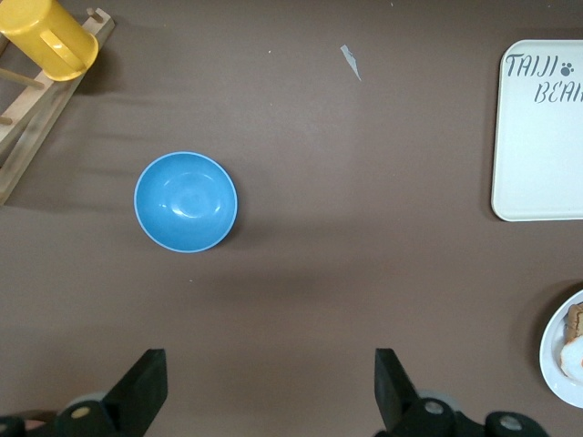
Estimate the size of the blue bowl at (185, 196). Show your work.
Actual size ≈ 13.5 cm
Edges: (134, 202), (237, 202)
Apparent size = 237 - 134 = 103 px
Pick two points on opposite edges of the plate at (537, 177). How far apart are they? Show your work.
Actual size ≈ 26.5 cm
Edges: (537, 40), (537, 219)
Apparent size = 219 - 40 = 179 px
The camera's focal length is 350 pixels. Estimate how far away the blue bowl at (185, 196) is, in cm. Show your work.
Distance from the camera = focal length · actual size / apparent size = 350 · 13.5 / 103 = 45.9 cm
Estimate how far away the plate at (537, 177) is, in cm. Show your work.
Distance from the camera = focal length · actual size / apparent size = 350 · 26.5 / 179 = 51.8 cm
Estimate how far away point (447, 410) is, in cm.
10.2
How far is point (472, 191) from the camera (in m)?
0.54
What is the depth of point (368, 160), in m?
0.52
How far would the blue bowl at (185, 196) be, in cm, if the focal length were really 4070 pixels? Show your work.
Distance from the camera = focal length · actual size / apparent size = 4070 · 13.5 / 103 = 533.4 cm
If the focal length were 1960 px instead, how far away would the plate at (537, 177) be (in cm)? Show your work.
Distance from the camera = focal length · actual size / apparent size = 1960 · 26.5 / 179 = 290.2 cm
